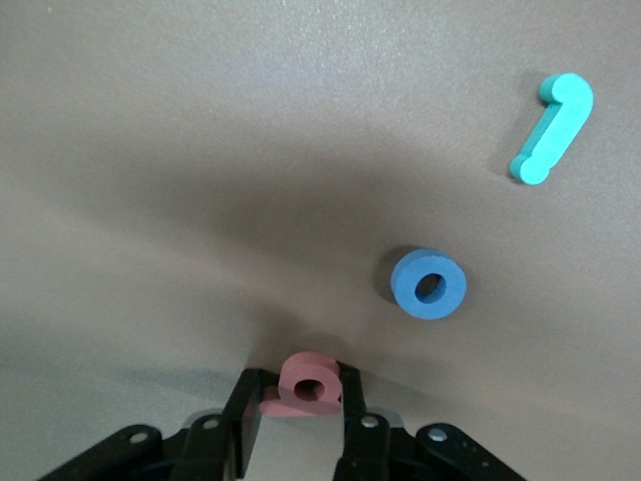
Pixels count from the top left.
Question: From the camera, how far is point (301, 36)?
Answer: 11.4cm

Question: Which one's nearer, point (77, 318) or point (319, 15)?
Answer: point (319, 15)

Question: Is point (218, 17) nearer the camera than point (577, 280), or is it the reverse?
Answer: point (218, 17)

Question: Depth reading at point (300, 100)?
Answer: 12.0cm

